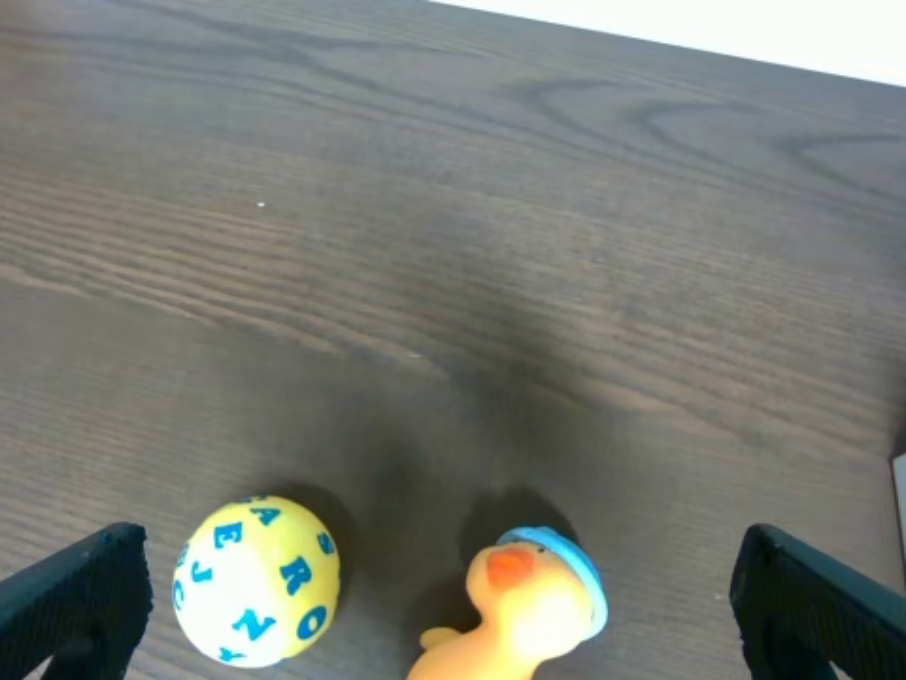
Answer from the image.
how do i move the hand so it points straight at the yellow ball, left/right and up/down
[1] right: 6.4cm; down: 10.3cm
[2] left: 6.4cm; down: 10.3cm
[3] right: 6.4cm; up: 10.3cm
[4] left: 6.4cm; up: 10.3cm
2
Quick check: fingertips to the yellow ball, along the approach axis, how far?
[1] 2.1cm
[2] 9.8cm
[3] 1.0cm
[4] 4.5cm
2
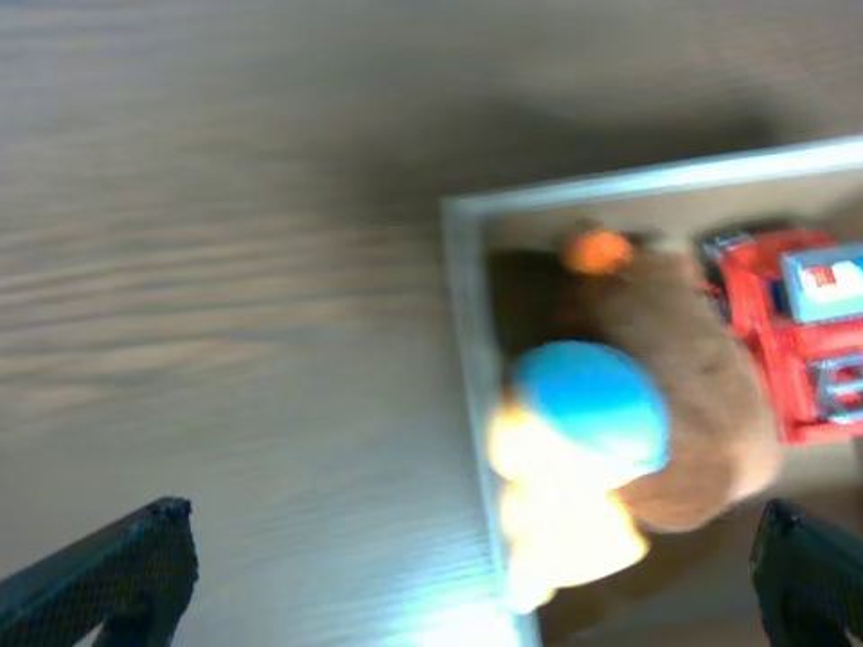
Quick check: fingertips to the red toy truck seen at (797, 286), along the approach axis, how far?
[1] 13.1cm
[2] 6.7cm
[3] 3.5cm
1
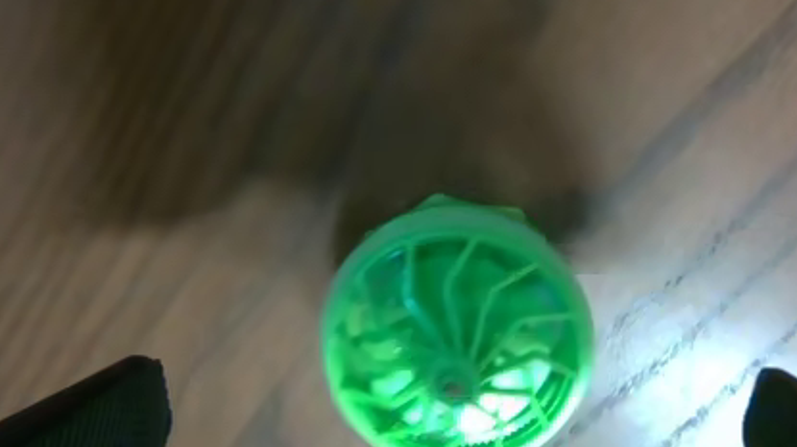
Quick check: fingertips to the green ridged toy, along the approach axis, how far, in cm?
2.1cm.
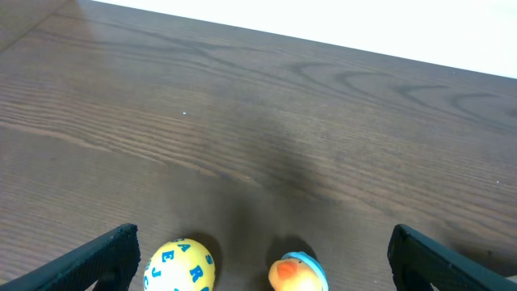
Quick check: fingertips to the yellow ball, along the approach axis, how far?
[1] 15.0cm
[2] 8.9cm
2
